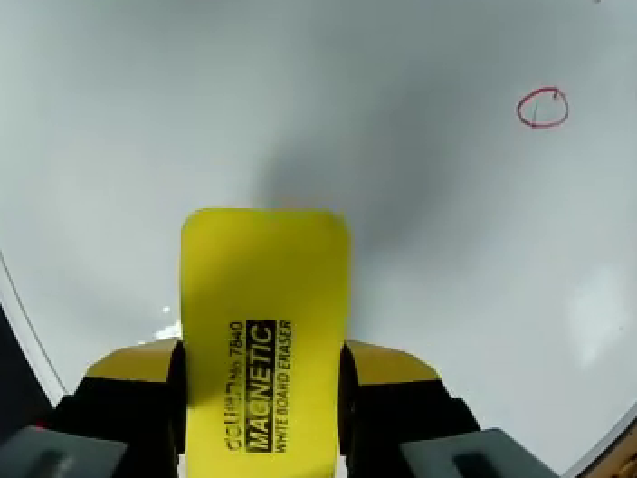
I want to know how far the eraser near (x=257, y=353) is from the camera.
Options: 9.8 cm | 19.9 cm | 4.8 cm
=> 9.8 cm
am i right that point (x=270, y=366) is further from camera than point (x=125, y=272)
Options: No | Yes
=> No
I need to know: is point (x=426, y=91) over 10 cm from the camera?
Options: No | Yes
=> Yes
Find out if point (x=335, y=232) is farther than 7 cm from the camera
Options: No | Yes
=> Yes
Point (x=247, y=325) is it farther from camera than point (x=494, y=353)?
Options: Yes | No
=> No
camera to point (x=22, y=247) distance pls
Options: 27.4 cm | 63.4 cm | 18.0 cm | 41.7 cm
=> 18.0 cm
